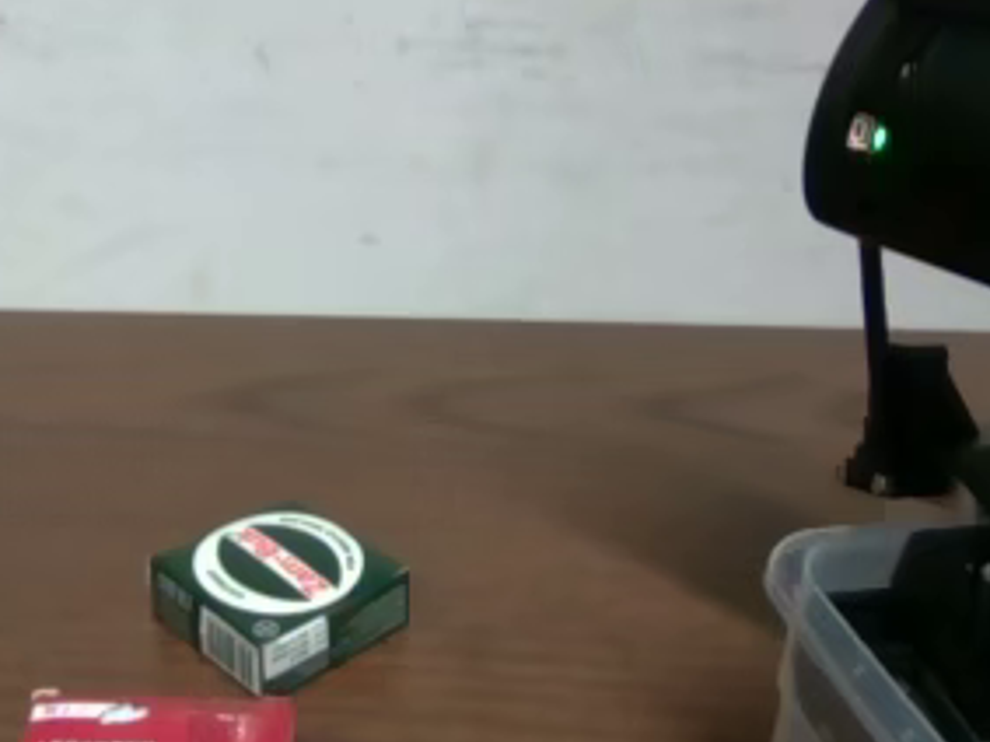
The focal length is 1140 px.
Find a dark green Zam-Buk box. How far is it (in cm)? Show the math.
Pixel: (274, 593)
Opposite edges: (186, 640), (384, 553)
Apparent span = √((384 − 186)² + (640 − 553)²) = 216 px
Physical span ≈ 7.1 cm
Distance = focal length × physical span ÷ apparent span = 1140 × 7.1 ÷ 216 = 37.5 cm
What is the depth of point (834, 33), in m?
0.56
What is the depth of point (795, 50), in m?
0.56
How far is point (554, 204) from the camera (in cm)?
59.3
